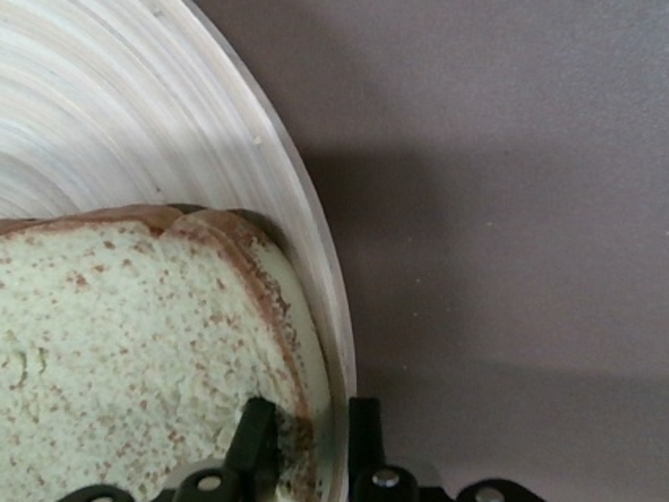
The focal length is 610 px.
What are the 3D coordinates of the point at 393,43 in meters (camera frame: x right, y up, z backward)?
(0.018, 0.062, -0.178)

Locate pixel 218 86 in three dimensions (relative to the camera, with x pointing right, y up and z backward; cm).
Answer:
(-3.2, 4.5, -16.6)

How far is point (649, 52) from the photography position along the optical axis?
0.519 feet

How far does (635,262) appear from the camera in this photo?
0.171m

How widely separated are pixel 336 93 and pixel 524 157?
6.0 cm

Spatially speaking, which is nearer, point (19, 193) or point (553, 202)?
point (553, 202)

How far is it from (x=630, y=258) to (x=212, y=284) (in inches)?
4.56

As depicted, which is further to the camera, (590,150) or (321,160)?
(321,160)

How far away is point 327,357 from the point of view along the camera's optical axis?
0.549 feet

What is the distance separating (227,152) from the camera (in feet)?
0.558

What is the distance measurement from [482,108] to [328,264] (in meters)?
0.064

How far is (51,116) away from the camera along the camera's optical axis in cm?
18.5

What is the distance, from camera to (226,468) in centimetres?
12.8

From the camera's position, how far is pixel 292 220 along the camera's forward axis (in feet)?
0.547

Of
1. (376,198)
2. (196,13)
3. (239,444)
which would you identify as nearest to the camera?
(239,444)

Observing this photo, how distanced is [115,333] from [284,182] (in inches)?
2.44

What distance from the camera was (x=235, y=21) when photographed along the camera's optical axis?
0.190 metres

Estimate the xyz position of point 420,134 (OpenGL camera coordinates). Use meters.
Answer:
(0.026, 0.035, -0.181)

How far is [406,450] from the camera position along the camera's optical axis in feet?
0.667

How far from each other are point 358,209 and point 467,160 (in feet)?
0.121

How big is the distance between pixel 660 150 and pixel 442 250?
6.7 centimetres

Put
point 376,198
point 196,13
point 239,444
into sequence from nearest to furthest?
point 239,444 < point 196,13 < point 376,198
